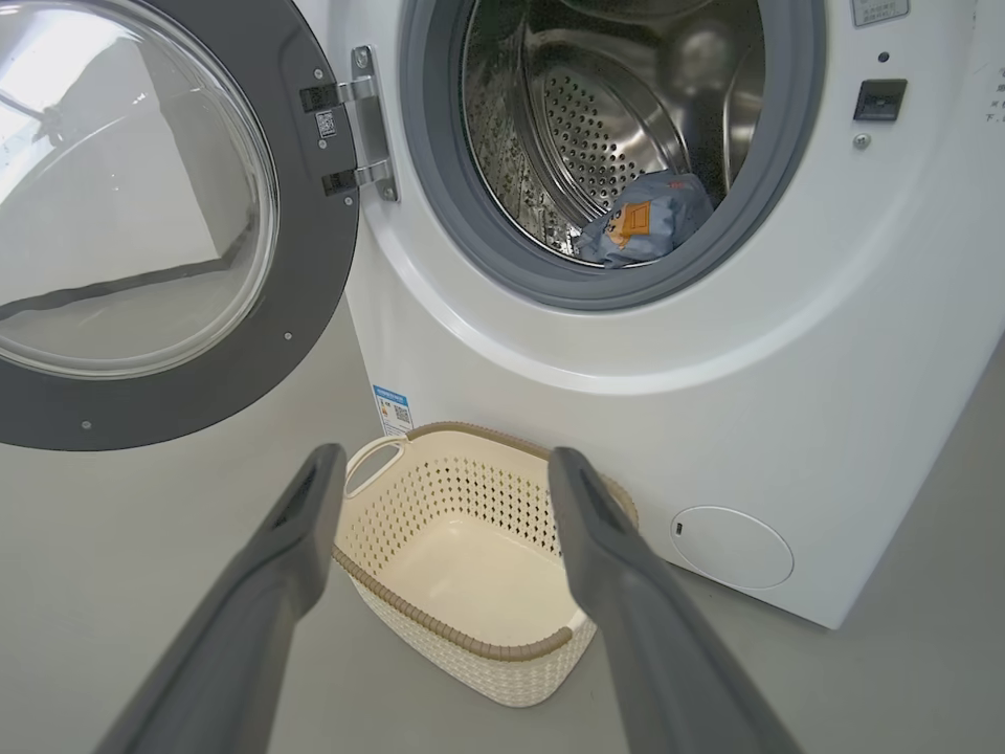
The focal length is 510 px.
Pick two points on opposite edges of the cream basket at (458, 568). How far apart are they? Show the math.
True size ≈ 27.4 cm
Opposite edges: (421, 427), (494, 700)
Size in pixels = √((494 - 421)² + (700 - 427)²) = 283 px
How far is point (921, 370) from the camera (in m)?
0.300
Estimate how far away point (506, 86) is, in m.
0.632
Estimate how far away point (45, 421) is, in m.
0.420
